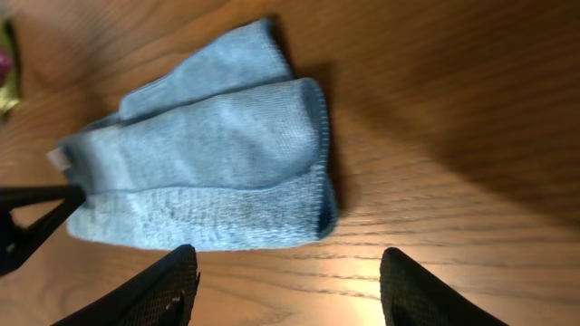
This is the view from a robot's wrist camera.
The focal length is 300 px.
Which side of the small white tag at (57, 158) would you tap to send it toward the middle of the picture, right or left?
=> Left.
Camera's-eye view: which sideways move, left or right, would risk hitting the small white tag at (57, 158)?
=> Left.
